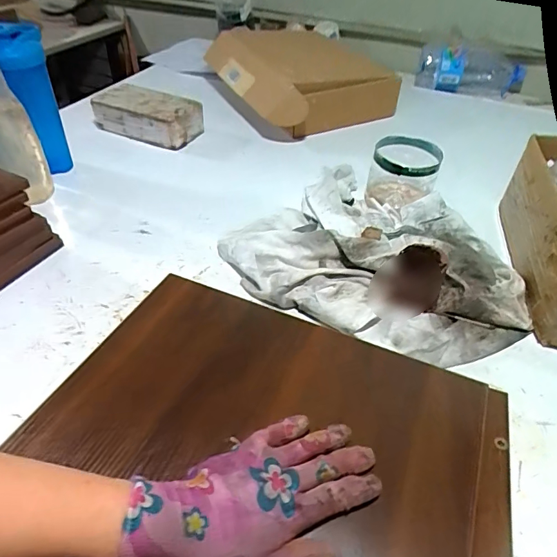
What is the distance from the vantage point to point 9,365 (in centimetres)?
49.2

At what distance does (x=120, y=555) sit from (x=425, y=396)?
0.28 m

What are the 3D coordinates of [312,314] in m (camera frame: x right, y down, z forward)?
(0.042, 0.044, 0.535)

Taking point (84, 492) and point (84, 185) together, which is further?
point (84, 185)

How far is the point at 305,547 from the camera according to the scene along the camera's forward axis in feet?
1.02

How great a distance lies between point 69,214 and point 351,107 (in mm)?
571

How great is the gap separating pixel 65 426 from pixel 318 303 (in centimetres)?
29.4

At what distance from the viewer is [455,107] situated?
1.10 metres

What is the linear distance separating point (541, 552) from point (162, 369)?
1.211 ft

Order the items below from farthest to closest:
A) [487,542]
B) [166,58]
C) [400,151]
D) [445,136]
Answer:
[166,58], [445,136], [400,151], [487,542]

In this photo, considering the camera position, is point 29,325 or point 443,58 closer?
point 29,325

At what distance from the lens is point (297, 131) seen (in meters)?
0.87

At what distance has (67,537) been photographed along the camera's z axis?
26.9 centimetres

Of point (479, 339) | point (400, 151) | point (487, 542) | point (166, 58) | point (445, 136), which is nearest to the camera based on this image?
point (487, 542)

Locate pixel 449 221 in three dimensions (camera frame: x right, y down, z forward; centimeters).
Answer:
(25.4, -8.5, 66.2)

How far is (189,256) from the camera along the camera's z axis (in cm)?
63.5

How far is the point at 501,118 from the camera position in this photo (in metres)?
1.12

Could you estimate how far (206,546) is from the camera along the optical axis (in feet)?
0.96

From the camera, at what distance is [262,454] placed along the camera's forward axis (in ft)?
1.17

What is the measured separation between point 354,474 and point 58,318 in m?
0.40

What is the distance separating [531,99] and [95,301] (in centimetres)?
113.7

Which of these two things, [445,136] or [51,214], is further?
[445,136]

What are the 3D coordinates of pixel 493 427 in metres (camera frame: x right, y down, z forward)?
(0.201, 0.139, 0.415)
